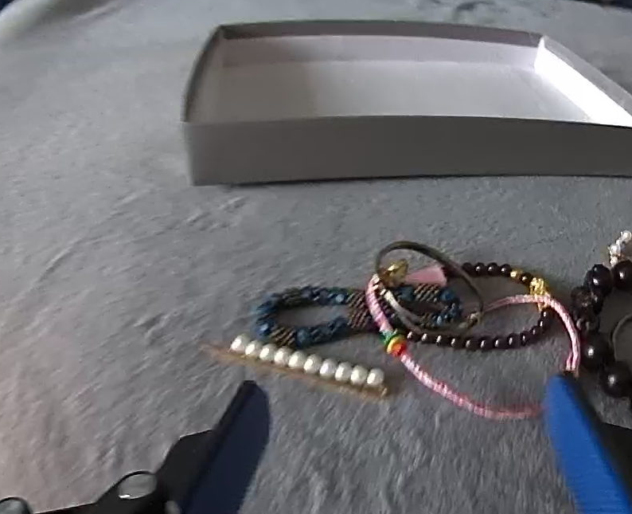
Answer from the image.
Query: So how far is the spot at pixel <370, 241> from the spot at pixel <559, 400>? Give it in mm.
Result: 130
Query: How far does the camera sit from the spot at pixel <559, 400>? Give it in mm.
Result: 99
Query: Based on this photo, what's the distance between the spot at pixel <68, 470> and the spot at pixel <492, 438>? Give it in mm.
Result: 140
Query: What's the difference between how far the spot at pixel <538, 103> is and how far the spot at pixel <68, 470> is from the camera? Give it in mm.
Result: 201
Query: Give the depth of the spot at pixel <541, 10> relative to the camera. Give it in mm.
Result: 623
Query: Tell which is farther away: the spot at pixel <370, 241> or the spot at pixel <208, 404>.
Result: spot at pixel <370, 241>
